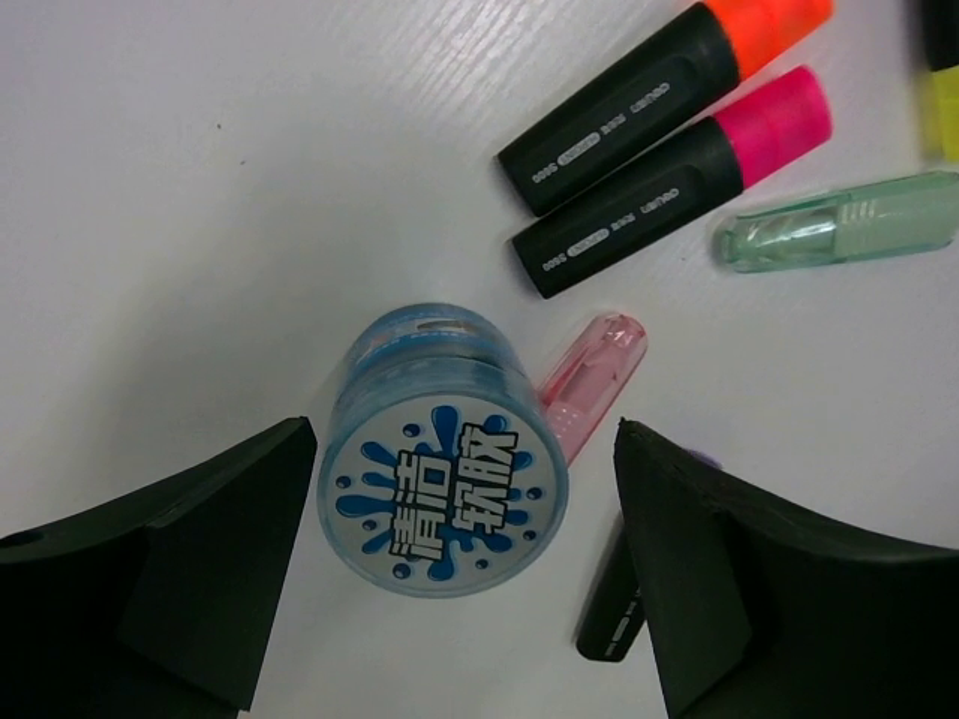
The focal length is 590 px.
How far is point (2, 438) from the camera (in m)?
0.197
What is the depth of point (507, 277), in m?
0.200
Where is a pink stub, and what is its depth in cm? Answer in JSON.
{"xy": [781, 120], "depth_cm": 17.9}
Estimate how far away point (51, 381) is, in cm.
19.3
